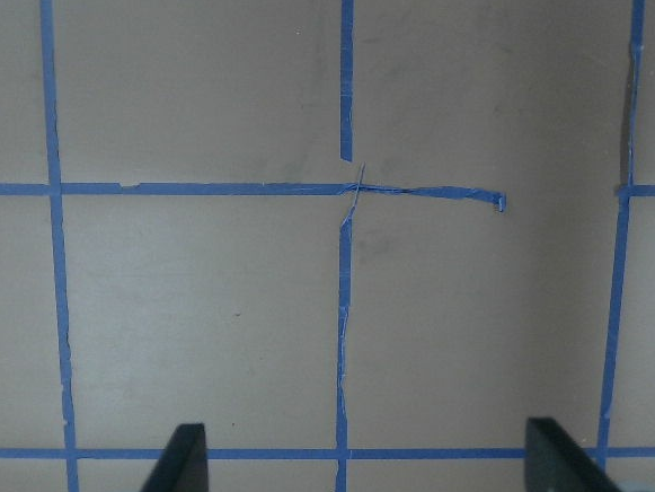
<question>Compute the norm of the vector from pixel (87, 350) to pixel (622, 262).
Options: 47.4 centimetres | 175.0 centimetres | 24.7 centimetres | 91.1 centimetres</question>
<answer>47.4 centimetres</answer>
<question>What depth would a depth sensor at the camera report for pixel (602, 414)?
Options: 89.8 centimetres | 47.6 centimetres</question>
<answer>47.6 centimetres</answer>
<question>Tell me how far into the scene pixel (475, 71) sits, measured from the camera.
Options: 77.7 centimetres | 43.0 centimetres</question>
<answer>43.0 centimetres</answer>
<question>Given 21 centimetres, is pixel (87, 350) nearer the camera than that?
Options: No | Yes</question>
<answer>No</answer>
